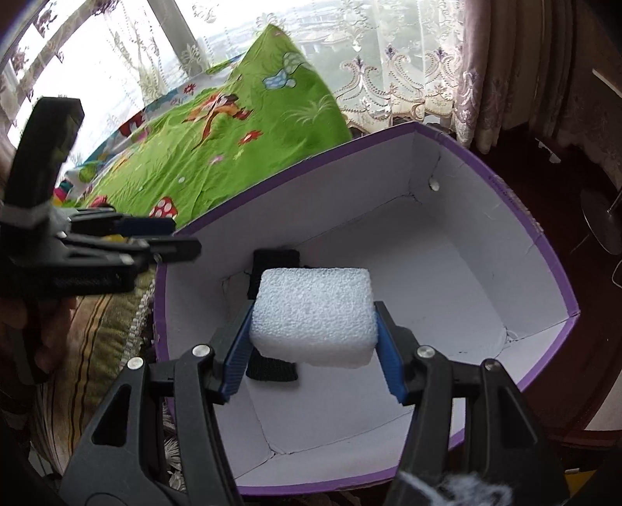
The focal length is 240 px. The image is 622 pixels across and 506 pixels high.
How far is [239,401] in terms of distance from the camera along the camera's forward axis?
0.673 feet

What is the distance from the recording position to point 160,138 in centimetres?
43.5

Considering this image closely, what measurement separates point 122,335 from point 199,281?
0.406 ft

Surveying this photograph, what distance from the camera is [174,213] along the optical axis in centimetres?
25.1

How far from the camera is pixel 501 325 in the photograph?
0.190 meters

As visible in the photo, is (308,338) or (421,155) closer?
(308,338)

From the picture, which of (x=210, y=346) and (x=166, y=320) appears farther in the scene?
(x=166, y=320)

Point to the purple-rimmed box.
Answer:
(560, 288)

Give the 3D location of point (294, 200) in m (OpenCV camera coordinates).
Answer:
(-0.021, -0.043, 0.245)

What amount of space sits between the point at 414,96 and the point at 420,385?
1.109 metres

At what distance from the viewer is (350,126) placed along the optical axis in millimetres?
940

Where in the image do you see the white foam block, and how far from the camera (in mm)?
[313,315], 104 mm

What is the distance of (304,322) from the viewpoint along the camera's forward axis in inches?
4.02

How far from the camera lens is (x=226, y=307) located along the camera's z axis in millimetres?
285

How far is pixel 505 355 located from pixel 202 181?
0.402m

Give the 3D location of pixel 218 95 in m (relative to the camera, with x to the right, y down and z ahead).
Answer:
(-0.217, -0.329, 0.434)

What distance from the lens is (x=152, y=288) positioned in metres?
0.203

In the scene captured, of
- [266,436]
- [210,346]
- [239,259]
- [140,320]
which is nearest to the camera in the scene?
[210,346]

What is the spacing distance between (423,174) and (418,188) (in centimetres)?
2.6
